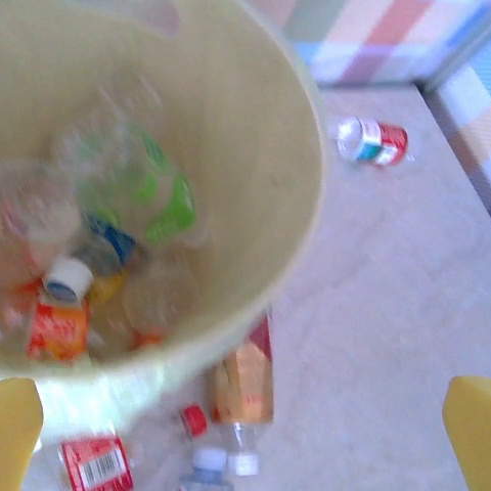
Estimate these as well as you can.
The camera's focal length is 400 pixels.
Input: A hand reaching in from which edge of the photo is less likely to knock the white cap near (68, 280), left or right?
Output: right
Input: Which side should I shove the bottle near (4, 237) from, right or left, so it slides out of the frame across the closer side edge?
Output: right
Input: Sweeping left in the camera image, does the gripper travel away from or toward the white cap near (68, 280)?
Output: toward
